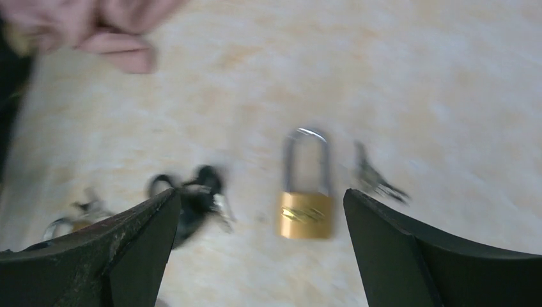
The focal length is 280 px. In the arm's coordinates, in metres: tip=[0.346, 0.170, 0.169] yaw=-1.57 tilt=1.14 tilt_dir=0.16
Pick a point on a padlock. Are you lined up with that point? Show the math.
Padlock: at (305, 208)
Going straight down, the gripper lands at: (311, 208)
Gap right in the picture ≈ -0.006 m
Gap up in the picture ≈ 0.000 m
Picture right, in the arm's axes = (cos(yaw), sin(yaw)) = (cos(-1.57), sin(-1.57)) = (0.001, -1.000)
Picture up, in the arm's axes = (-sin(yaw), cos(yaw)) = (1.000, 0.001)
Move = gap right × picture right + gap up × picture up = -0.006 × (0.001, -1.000) + 0.000 × (1.000, 0.001) = (0.000, 0.006) m
Target = tip + move = (0.346, 0.170) + (0.000, 0.006) = (0.346, 0.176) m
Distance to move = √(0.000² + 0.006²) = 0.006 m
Lined up (within 0.02 m)? 0.006 < 0.02, so yes
